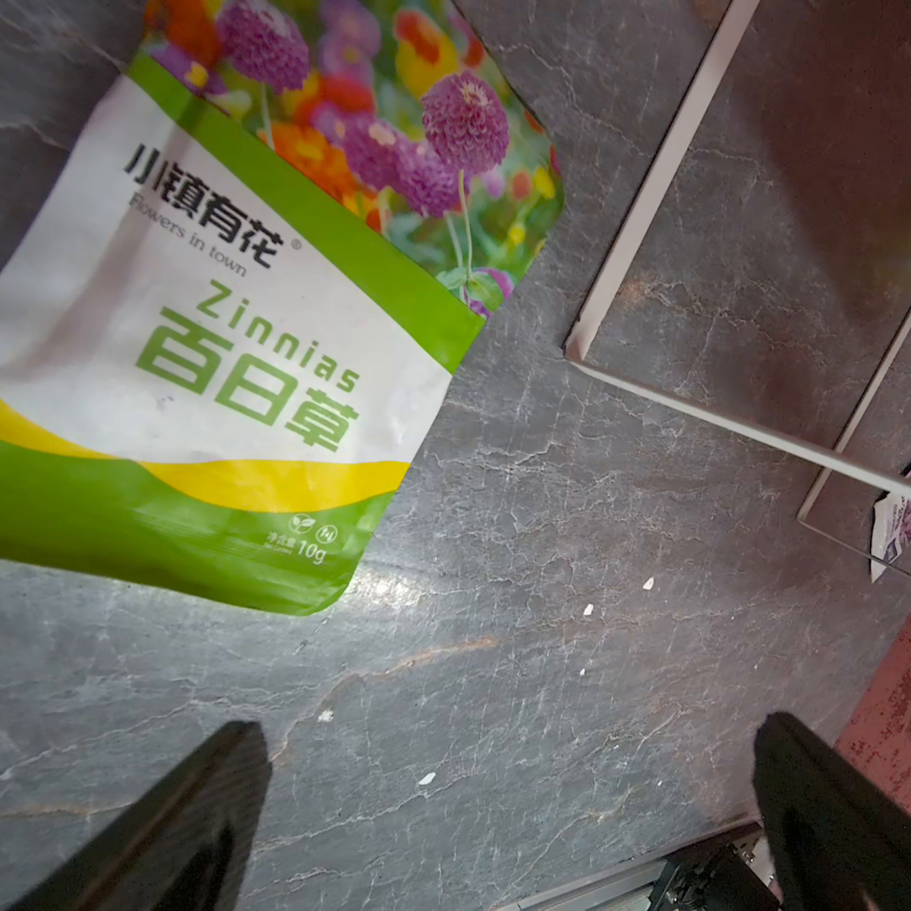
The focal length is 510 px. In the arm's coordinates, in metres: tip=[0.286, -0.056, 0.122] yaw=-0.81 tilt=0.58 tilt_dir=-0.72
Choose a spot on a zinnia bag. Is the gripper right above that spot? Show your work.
Zinnia bag: pixel (179, 379)
Spot straight below the gripper: (342, 500)
Gap right in the image: about -0.037 m
Gap up in the image: about 0.046 m
Image right, in the arm's axes = (cos(yaw), sin(yaw)) = (cos(-0.81), sin(-0.81)) = (0.689, -0.724)
Image up, in the arm's axes = (-sin(yaw), cos(yaw)) = (0.724, 0.689)
Move = gap right * image right + gap up * image up = -0.037 * (0.689, -0.724) + 0.046 * (0.724, 0.689) = (0.008, 0.058) m
Target = tip + move = (0.286, -0.056) + (0.008, 0.058) = (0.294, 0.002) m
Distance to move = sqrt(0.008^2 + 0.058^2) = 0.059 m
Lined up (within 0.02 m)? 0.059 >= 0.02, so no
